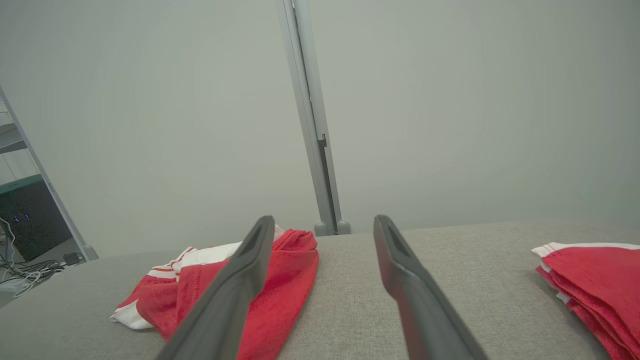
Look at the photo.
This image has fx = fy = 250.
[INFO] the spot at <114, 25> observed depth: 24.3 inches
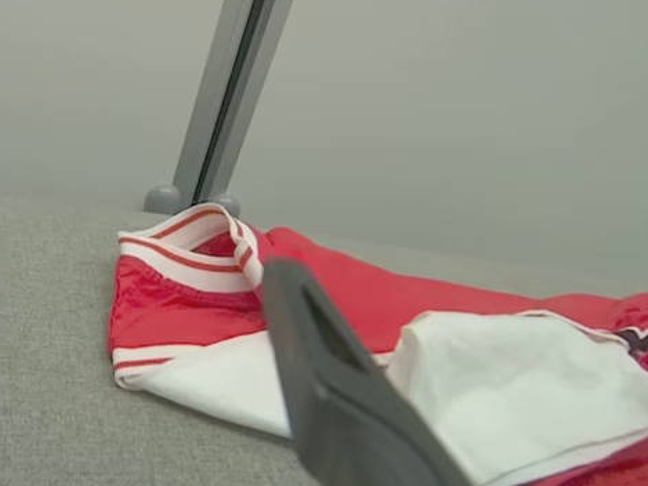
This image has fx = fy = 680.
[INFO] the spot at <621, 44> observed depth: 33.6 inches
